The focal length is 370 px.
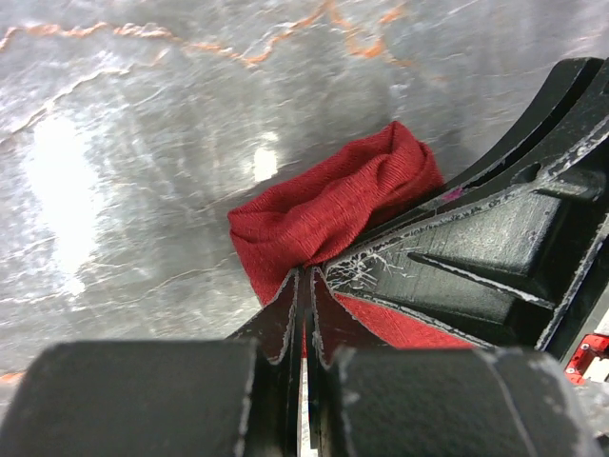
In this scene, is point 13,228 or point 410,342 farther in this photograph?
point 410,342

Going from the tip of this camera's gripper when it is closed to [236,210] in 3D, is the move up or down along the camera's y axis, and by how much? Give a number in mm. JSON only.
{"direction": "up", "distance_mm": 26}

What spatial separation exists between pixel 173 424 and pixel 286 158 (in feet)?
0.417

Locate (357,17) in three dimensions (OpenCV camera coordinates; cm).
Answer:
(1.8, -8.2, 14.3)

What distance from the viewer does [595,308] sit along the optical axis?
4.43 inches

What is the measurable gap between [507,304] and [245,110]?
0.392ft

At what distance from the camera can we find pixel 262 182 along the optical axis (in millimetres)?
148

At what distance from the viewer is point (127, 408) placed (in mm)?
30

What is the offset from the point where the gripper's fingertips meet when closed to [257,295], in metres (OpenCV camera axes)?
(-0.020, 0.009, 0.006)

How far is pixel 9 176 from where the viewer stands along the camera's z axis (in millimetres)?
116

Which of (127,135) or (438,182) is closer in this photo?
(127,135)

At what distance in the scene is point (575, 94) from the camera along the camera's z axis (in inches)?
4.94

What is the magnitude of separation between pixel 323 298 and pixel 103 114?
93mm

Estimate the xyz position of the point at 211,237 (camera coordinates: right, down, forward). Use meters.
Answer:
(-0.038, 0.003, 0.146)

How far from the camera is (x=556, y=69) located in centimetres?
13.7

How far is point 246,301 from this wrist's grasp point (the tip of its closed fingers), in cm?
3.0

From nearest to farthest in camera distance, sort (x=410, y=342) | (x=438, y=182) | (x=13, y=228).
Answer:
(x=13, y=228)
(x=438, y=182)
(x=410, y=342)

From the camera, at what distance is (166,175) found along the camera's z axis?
13.4cm

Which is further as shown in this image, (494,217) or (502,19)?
(502,19)

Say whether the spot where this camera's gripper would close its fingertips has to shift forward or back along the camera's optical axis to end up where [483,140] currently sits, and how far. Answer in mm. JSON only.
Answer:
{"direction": "forward", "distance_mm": 35}

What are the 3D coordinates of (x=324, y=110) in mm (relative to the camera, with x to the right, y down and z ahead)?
(6, -48, 149)

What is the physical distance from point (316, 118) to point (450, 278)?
0.262ft

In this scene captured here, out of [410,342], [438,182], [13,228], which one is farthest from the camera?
[410,342]

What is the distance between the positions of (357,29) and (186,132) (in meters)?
0.077

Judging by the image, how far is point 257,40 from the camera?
0.132m

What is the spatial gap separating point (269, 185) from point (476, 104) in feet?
0.353

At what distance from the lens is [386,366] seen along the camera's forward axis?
3.3 cm
